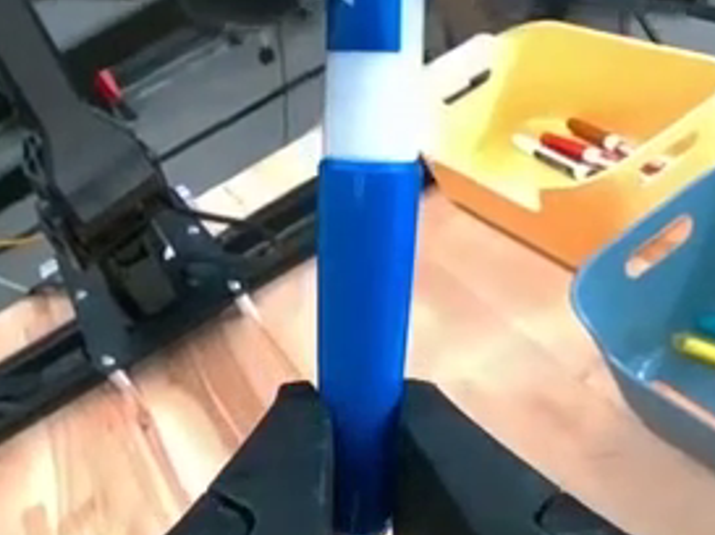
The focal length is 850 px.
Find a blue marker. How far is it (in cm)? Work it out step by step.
Position in the image: (391, 6)
Opposite edges: (322, 167), (416, 171)
Size in pixels = √((416 − 322)² + (171 − 167)²) = 94 px
Physical size ≈ 1.1 cm
Depth = focal length × physical size / size in pixels = 850 × 1.1 / 94 = 9.9 cm
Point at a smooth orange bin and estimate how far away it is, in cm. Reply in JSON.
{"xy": [567, 72], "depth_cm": 63.6}
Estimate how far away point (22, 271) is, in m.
2.729
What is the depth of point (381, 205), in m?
0.094
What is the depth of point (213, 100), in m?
3.235
